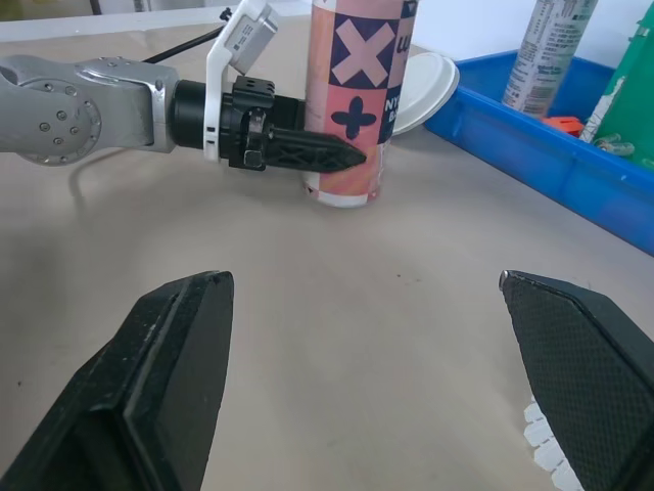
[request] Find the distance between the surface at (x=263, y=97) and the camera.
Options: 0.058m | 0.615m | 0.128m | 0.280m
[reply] 0.280m
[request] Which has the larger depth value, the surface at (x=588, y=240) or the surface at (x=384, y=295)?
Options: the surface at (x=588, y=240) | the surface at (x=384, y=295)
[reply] the surface at (x=588, y=240)
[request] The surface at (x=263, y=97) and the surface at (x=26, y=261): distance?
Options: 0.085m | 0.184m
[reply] 0.184m
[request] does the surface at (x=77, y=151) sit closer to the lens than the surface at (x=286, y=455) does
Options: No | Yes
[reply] No
